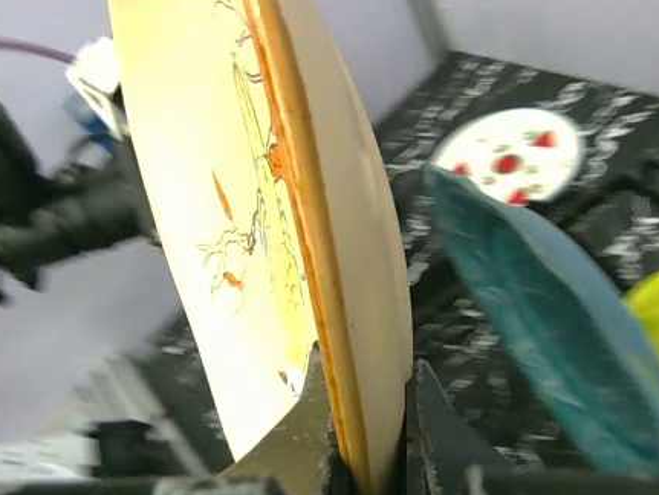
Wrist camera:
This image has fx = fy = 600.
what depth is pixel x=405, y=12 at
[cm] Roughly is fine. 99
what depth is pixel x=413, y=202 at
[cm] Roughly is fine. 85
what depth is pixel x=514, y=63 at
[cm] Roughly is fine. 95
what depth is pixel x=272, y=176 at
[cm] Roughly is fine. 19
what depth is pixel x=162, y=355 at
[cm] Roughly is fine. 89
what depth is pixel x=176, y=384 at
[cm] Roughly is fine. 84
